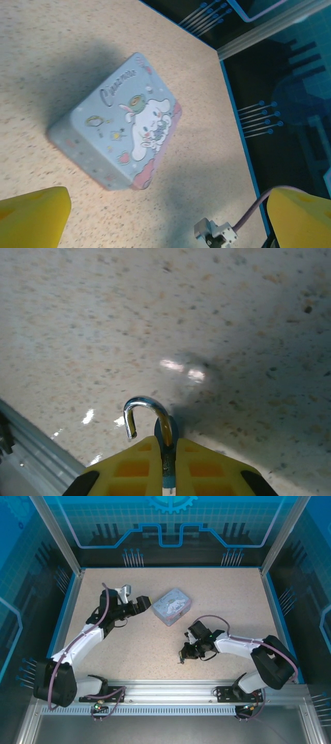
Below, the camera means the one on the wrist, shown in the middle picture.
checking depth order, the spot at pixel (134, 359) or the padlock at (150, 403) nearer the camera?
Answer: The padlock at (150, 403)
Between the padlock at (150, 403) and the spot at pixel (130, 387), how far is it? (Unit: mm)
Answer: ~33 millimeters
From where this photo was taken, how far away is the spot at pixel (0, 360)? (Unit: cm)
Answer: ~22.1 centimeters
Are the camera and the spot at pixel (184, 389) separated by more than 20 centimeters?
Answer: No
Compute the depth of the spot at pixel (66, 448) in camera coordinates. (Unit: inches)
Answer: ~7.9 inches
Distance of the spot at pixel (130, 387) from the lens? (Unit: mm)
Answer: ~120 millimeters
